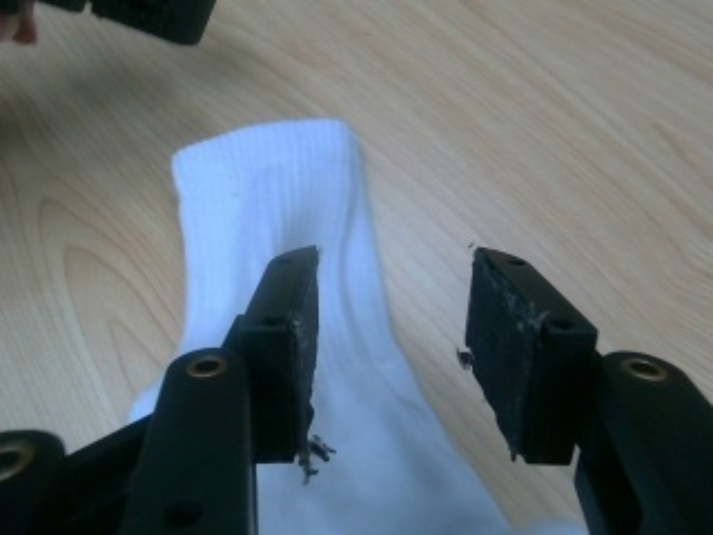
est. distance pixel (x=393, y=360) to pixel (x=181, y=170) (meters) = 0.115
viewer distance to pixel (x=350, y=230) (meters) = 0.187
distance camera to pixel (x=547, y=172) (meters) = 0.201
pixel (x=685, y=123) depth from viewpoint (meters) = 0.213
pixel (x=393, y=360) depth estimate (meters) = 0.163
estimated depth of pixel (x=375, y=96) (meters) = 0.222
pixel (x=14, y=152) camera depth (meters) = 0.209
